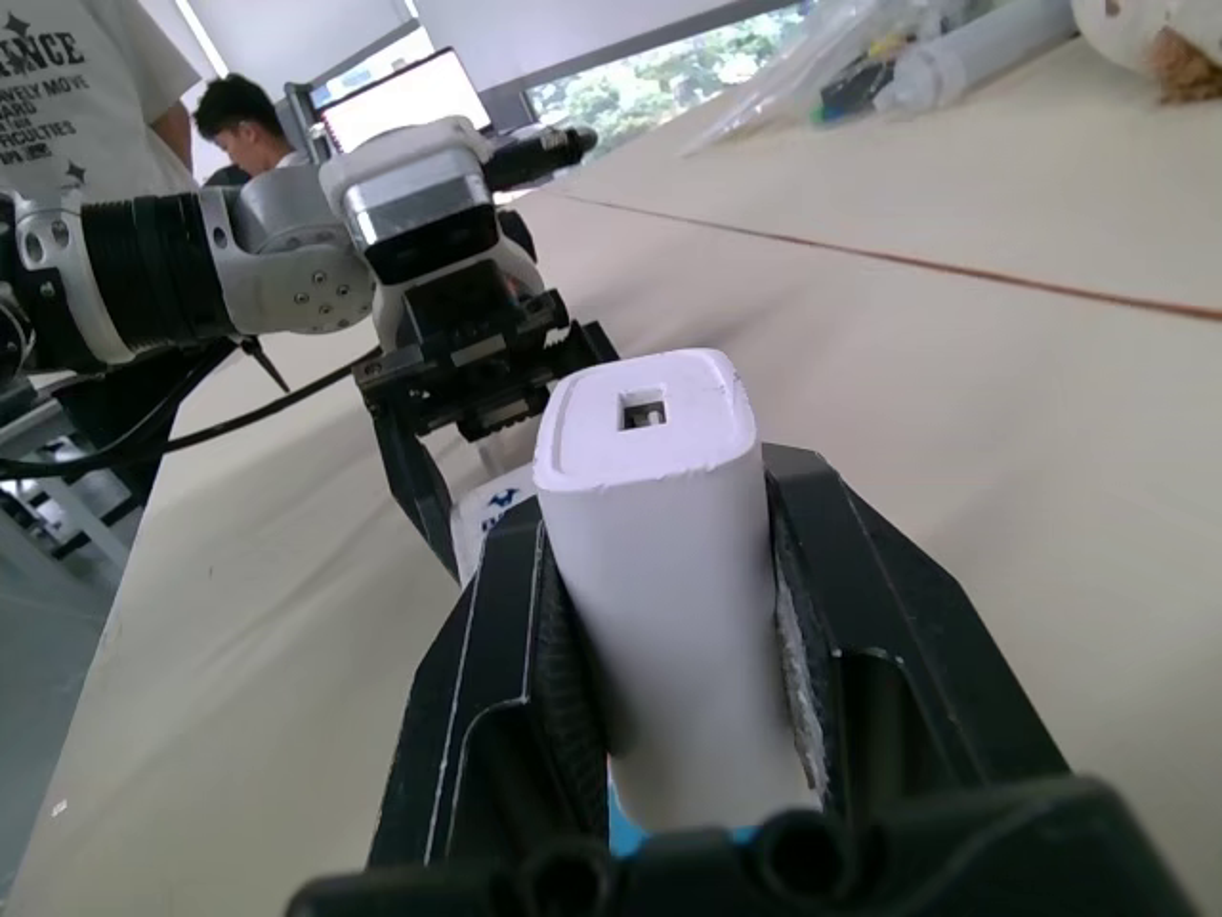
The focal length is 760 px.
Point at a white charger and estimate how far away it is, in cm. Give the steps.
Pixel: (667, 575)
Opposite edges: (579, 613), (774, 576)
Apparent size = √((774 − 579)² + (613 − 576)²) = 198 px
Actual size ≈ 1.9 cm
Depth = focal length × actual size / apparent size = 760 × 1.9 / 198 = 7.3 cm
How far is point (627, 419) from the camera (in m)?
0.08
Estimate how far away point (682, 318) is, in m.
0.36
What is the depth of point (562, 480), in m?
0.07
